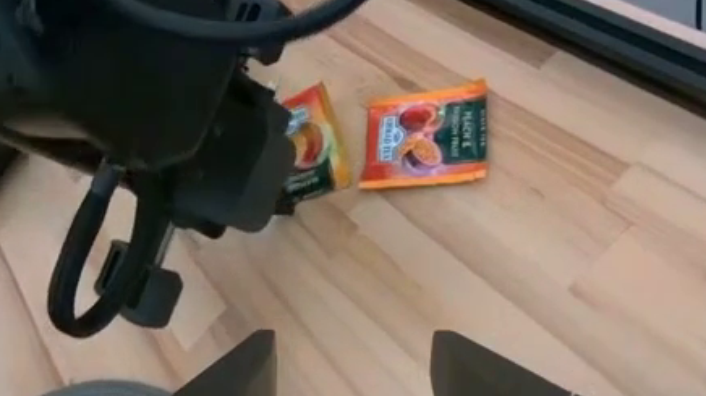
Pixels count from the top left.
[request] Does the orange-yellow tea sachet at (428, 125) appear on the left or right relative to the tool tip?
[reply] Right.
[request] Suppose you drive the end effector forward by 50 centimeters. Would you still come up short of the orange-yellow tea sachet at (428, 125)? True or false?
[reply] False.
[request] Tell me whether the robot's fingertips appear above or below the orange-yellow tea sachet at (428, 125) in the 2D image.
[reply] Below.
